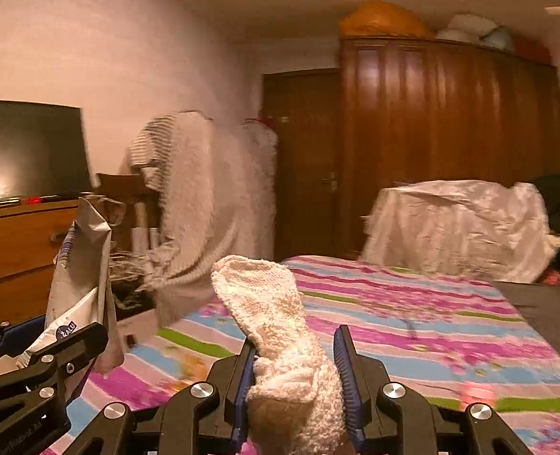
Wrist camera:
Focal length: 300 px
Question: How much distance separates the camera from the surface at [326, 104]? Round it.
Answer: Somewhere near 98 inches.

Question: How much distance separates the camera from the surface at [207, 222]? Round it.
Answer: Somewhere near 58 inches.

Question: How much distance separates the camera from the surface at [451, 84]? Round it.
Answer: Somewhere near 67 inches.

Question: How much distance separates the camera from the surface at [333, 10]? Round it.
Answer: Somewhere near 75 inches.

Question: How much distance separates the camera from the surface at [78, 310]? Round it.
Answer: Somewhere near 5 inches.

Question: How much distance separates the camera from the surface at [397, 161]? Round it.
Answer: Somewhere near 75 inches.

